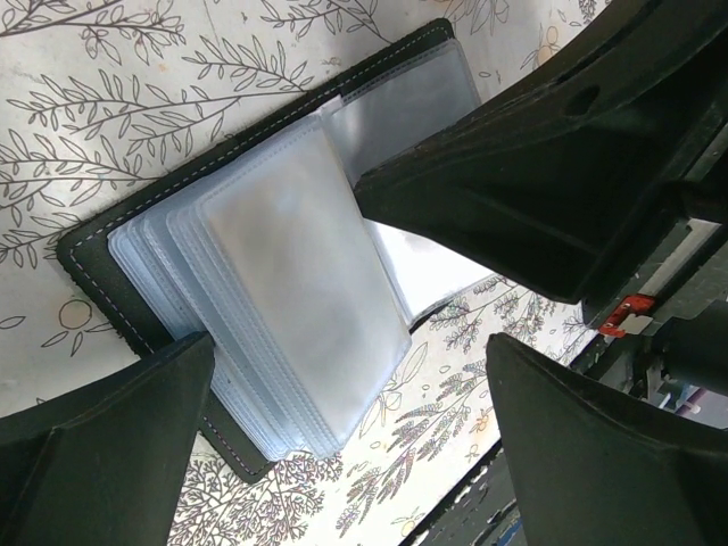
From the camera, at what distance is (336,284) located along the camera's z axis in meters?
0.16

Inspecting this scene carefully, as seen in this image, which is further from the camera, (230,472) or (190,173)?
(230,472)

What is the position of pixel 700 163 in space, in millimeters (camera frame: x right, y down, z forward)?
(78, -25, 113)

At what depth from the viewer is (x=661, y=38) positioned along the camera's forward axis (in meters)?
0.10

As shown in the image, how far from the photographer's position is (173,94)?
0.450 ft

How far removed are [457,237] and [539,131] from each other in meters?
0.05

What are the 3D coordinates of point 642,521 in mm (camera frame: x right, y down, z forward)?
(40, 35, 69)

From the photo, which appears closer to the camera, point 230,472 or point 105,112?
point 105,112

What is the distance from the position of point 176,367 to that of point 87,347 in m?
0.04

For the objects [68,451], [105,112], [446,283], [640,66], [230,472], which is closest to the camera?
[68,451]

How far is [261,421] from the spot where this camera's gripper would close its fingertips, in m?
0.04

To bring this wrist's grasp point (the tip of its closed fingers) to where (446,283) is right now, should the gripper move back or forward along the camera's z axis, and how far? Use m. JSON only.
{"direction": "forward", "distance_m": 0.059}

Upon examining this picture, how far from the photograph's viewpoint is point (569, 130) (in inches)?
4.71

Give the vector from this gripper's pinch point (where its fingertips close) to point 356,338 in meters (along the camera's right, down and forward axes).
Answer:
(0.002, 0.002, 0.021)

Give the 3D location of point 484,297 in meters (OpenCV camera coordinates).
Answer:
(0.058, 0.012, 0.236)

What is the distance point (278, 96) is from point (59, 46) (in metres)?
0.06

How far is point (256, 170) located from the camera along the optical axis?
0.451 feet

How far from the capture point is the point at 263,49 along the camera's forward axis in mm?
150

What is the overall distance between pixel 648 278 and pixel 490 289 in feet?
0.36

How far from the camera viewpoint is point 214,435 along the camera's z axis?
0.528 ft

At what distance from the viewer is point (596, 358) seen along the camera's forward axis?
0.31 m

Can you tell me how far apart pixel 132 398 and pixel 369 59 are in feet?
0.44

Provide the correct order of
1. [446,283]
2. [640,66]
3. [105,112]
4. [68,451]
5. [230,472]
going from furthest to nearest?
[446,283]
[230,472]
[105,112]
[640,66]
[68,451]

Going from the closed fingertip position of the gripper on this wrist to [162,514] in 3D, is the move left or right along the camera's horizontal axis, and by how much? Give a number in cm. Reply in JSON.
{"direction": "left", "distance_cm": 4.1}

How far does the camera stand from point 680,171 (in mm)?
116

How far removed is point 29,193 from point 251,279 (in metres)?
0.06

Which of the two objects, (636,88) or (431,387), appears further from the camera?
(431,387)
